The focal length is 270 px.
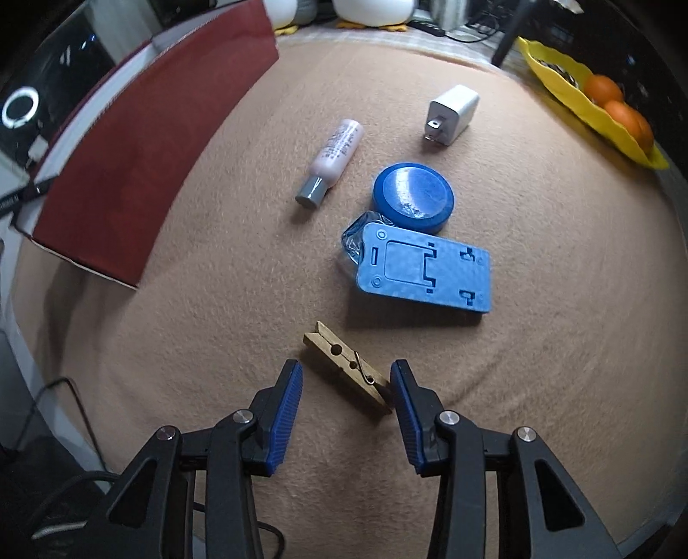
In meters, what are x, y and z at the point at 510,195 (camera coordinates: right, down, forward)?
(0.122, -0.076, 0.157)

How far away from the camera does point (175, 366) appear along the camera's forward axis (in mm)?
144

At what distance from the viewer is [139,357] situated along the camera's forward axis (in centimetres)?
14.7

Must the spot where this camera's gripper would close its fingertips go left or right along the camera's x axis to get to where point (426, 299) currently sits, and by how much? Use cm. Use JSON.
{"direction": "right", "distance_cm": 3.9}

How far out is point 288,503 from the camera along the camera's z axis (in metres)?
0.121

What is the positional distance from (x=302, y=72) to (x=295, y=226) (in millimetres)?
205

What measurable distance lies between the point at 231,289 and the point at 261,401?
0.089 metres

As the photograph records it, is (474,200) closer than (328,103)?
Yes

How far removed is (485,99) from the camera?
0.185 m

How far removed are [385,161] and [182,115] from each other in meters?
0.167

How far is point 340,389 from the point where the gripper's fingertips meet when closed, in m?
0.015

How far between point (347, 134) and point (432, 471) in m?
0.186

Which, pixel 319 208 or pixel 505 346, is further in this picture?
pixel 319 208

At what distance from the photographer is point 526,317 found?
0.452 feet

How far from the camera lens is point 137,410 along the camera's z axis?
5.42 inches

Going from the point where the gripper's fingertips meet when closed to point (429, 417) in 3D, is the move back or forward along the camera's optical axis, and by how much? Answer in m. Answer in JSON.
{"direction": "back", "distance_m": 0.053}

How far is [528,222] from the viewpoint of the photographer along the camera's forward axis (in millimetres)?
152

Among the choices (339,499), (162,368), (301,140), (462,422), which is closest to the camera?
(462,422)

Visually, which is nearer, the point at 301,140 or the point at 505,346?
the point at 505,346

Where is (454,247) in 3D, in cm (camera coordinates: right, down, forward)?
(6.0, -2.8, 13.5)

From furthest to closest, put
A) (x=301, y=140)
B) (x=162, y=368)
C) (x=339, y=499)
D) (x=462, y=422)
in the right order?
1. (x=301, y=140)
2. (x=162, y=368)
3. (x=339, y=499)
4. (x=462, y=422)

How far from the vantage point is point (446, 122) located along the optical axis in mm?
149

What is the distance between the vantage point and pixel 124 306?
0.157m

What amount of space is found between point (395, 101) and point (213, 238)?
19.1cm

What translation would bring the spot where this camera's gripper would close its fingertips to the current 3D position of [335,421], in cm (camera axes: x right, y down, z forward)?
(-0.6, 3.0, 0.3)

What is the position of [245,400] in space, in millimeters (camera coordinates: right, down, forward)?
(-58, 59, 138)

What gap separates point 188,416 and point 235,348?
5.9 centimetres
